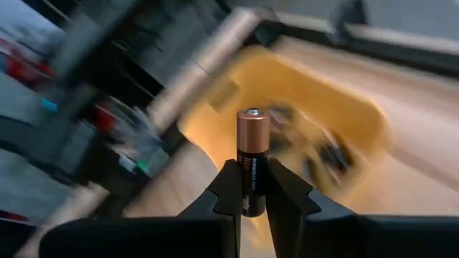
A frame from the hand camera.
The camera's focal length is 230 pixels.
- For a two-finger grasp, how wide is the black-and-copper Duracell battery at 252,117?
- 1.2cm
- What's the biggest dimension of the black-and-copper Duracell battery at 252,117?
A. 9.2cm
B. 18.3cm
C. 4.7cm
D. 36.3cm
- C
